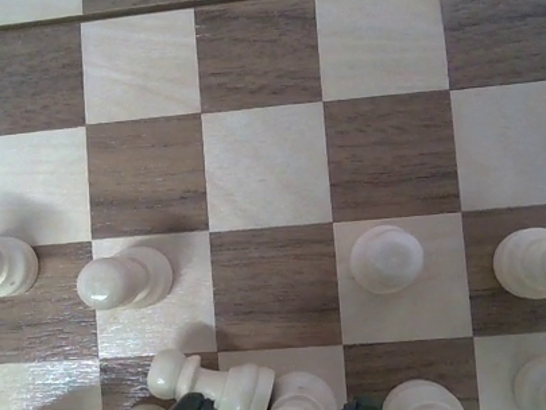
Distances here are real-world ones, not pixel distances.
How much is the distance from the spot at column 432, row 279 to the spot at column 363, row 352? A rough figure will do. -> 24 millimetres
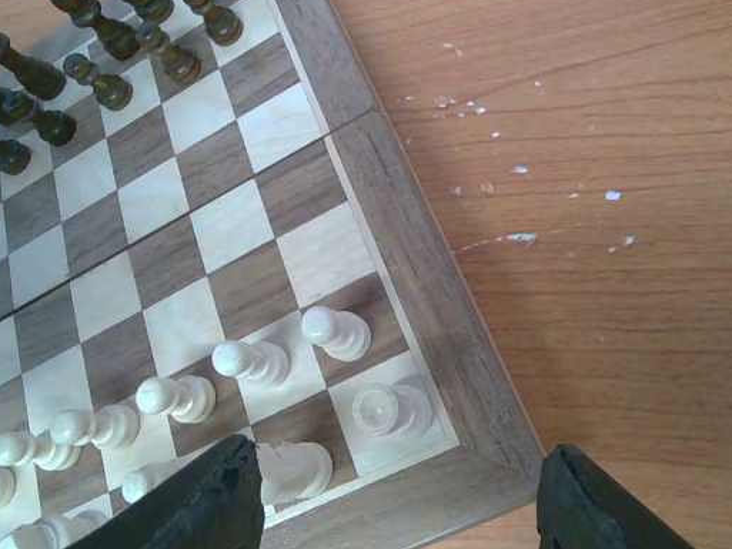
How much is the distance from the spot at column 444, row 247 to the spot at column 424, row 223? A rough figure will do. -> 11 millimetres
